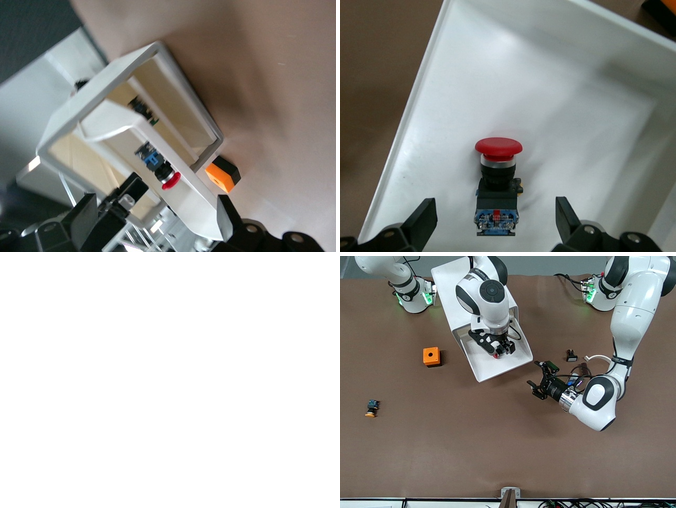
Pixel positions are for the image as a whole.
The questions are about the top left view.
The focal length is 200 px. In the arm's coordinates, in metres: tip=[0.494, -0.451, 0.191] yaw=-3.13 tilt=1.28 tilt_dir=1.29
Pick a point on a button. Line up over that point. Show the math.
Button: at (162, 169)
Going straight down, the gripper lands at: (290, 57)
Error right in the picture ≈ -0.035 m
Error up in the picture ≈ -0.151 m
Picture right, in the arm's axes = (cos(yaw), sin(yaw)) = (cos(-3.13), sin(-3.13)) = (-1.000, -0.012)
Picture up, in the arm's axes = (-sin(yaw), cos(yaw)) = (0.012, -1.000)
Move = error right × picture right + error up × picture up = -0.035 × (-1.000, -0.012) + (-0.151) × (0.012, -1.000) = (0.033, 0.151) m
Target = tip + move = (0.494, -0.451) + (0.033, 0.151) = (0.527, -0.300) m
Length of the move = √(0.033² + 0.151²) = 0.155 m
Lined up before the move (within 0.02 m)? 0.155 ≥ 0.02, so no
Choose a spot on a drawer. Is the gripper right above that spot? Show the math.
Drawer: at (184, 173)
Going straight down, the gripper lands at: (290, 57)
Error right in the picture ≈ -0.003 m
Error up in the picture ≈ -0.092 m
Picture right, in the arm's axes = (cos(yaw), sin(yaw)) = (cos(-3.13), sin(-3.13)) = (-1.000, -0.012)
Picture up, in the arm's axes = (-sin(yaw), cos(yaw)) = (0.012, -1.000)
Move = error right × picture right + error up × picture up = -0.003 × (-1.000, -0.012) + (-0.092) × (0.012, -1.000) = (0.002, 0.092) m
Target = tip + move = (0.494, -0.451) + (0.002, 0.092) = (0.496, -0.359) m
Length of the move = √(0.002² + 0.092²) = 0.092 m
Lined up (within 0.02 m)? 0.092 ≥ 0.02, so no
